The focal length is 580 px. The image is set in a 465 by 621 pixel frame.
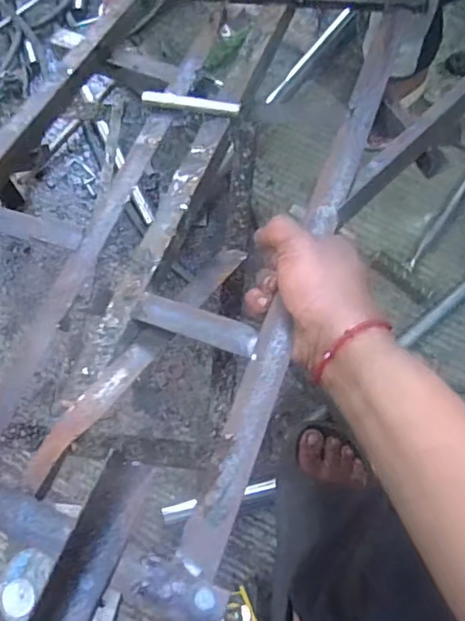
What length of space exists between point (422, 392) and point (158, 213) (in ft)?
0.871

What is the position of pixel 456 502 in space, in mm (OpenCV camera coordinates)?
(112, 97, 313)

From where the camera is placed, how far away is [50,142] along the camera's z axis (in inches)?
36.41

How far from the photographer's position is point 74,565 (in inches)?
12.58

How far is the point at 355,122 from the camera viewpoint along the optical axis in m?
0.475

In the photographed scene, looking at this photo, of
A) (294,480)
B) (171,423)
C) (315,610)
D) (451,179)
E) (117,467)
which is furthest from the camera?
(451,179)

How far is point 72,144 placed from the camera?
3.064 feet

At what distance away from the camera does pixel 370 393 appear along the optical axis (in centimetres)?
34.5

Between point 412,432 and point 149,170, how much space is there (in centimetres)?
32.2

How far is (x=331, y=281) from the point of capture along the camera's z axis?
364 mm

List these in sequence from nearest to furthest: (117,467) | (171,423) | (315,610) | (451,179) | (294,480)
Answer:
(117,467) < (315,610) < (294,480) < (171,423) < (451,179)

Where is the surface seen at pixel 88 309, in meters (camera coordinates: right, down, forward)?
(-0.119, -0.001, 0.468)

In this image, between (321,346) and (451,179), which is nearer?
(321,346)

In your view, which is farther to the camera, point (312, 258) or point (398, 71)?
point (398, 71)

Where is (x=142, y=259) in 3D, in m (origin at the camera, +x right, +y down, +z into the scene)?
(-0.076, -0.043, 0.480)

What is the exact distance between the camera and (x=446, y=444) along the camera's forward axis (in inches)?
12.71

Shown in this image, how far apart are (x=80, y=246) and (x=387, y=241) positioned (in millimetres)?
570

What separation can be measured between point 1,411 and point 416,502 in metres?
0.289

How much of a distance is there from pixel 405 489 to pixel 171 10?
94.0 cm

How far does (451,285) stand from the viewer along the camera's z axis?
902 millimetres

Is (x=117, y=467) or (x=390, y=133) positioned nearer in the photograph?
(x=117, y=467)

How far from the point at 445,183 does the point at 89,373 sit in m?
0.705

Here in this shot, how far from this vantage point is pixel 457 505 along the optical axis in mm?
313
